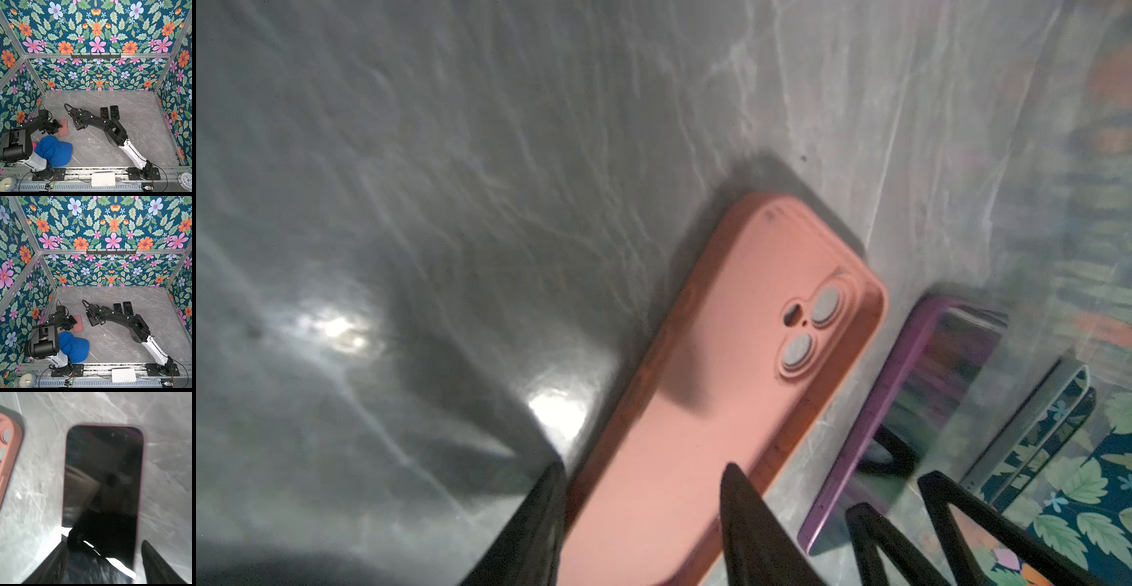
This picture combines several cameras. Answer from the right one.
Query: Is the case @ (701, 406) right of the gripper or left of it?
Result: right
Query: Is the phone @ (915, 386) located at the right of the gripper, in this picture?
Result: Yes.
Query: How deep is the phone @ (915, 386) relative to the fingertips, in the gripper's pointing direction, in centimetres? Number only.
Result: 6.4
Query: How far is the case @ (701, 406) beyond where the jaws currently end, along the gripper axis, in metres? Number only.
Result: 0.018
